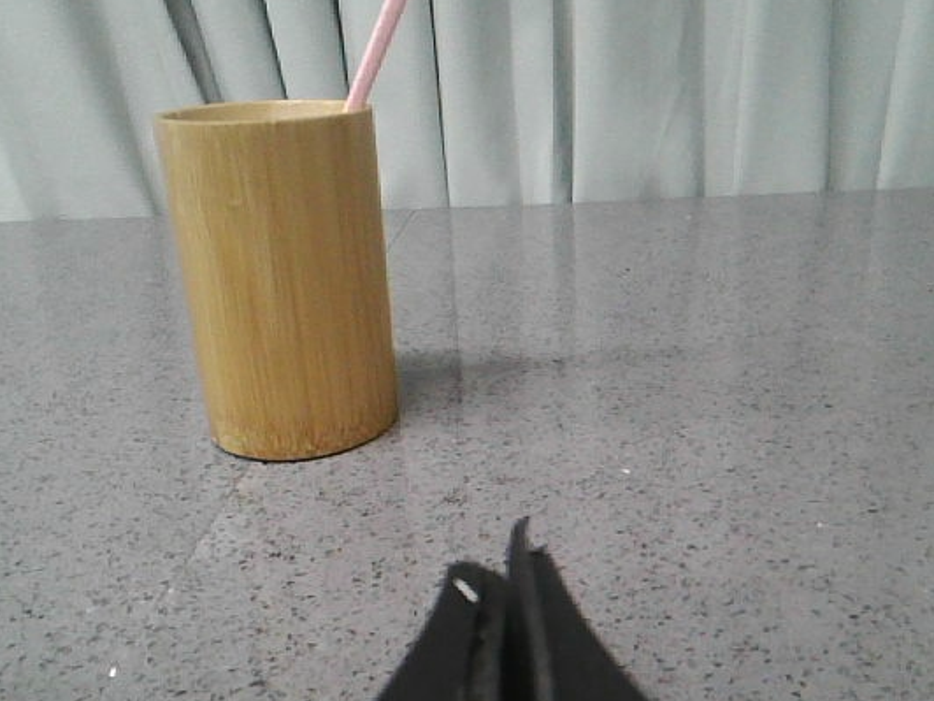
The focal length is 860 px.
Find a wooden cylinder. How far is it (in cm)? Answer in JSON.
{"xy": [271, 178], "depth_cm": 30.1}
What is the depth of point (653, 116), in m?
0.718
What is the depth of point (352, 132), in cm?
30.9
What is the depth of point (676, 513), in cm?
29.6
